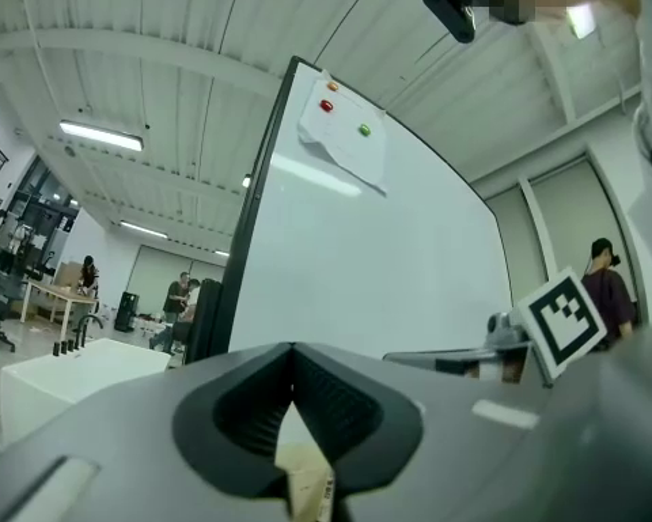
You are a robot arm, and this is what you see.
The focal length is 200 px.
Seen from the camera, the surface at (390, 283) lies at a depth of 32.9 cm.
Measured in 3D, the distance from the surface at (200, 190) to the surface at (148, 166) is 86.7 cm.
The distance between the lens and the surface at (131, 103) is 115.7 cm.
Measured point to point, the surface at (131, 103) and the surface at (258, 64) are 145.8 cm apart.
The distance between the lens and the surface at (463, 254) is 53.3 cm.
